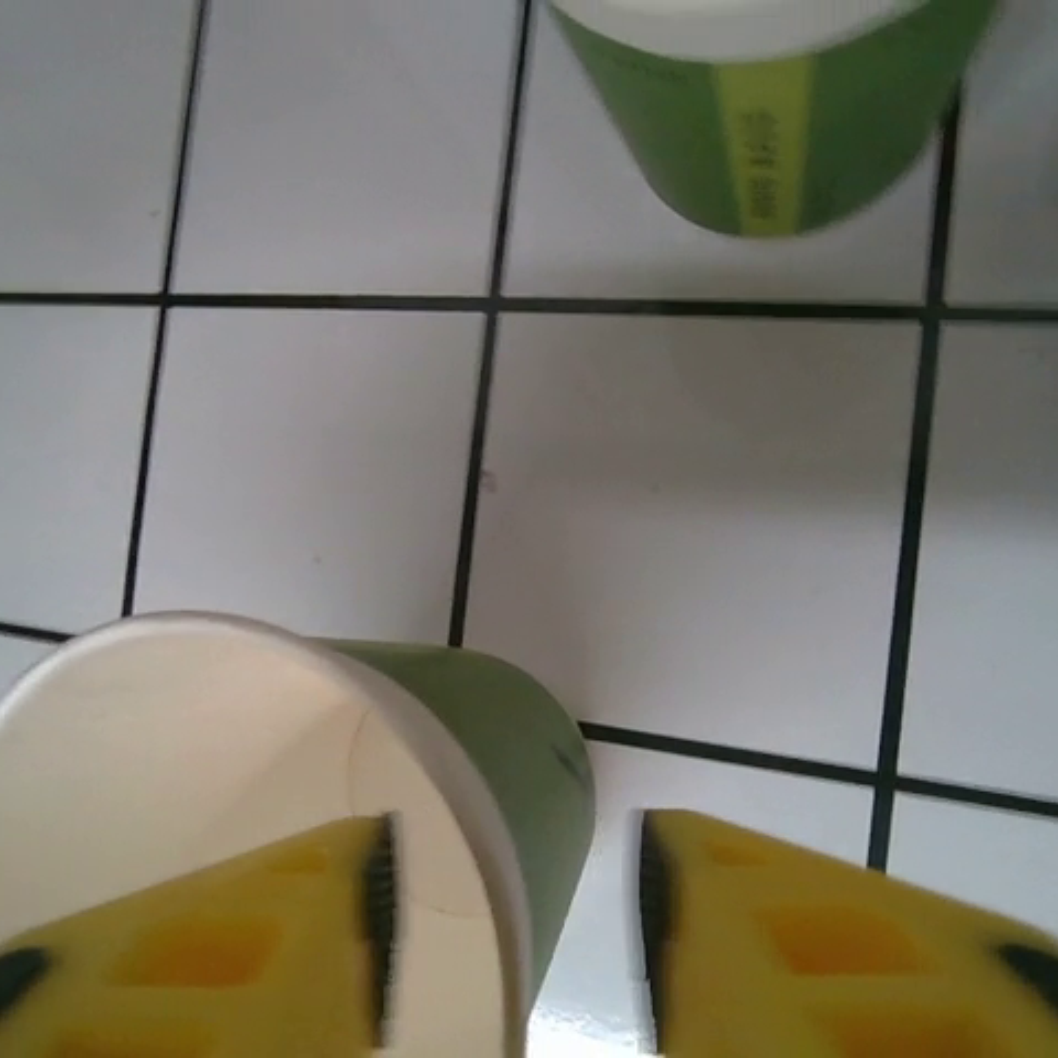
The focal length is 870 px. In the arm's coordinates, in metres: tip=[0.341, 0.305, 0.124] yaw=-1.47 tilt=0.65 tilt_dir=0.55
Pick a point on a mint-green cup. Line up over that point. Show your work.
Mint-green cup: at (770, 115)
Going straight down, the gripper lands at: (523, 854)
Offset right in the image ≈ 0.030 m
Offset up in the image ≈ 0.098 m
Image right, in the arm's axes = (cos(yaw), sin(yaw)) = (cos(-1.47), sin(-1.47)) = (0.101, -0.995)
Image up, in the arm's axes = (-sin(yaw), cos(yaw)) = (0.995, 0.101)
Move = offset right × image right + offset up × image up = 0.030 × (0.101, -0.995) + 0.098 × (0.995, 0.101) = (0.101, -0.020) m
Target = tip + move = (0.341, 0.305) + (0.101, -0.020) = (0.442, 0.285) m
Length of the move = √(0.101² + (-0.020)²) = 0.103 m
Already lined up (within 0.02 m)? 0.103 ≥ 0.02, so no
